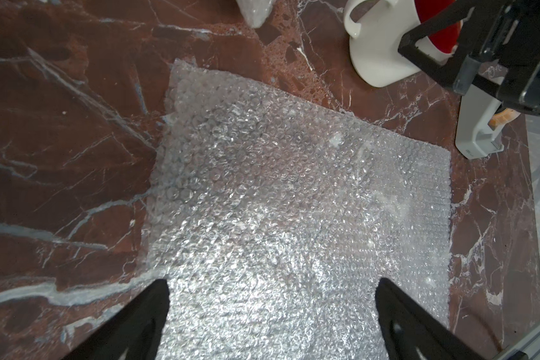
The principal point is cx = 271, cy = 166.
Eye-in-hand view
1. Assuming camera axes x right, y down, z forward, what's the position vector of the mug with respect to the gripper fingertips, in centimeters?
(12.7, -18.9, 9.7)
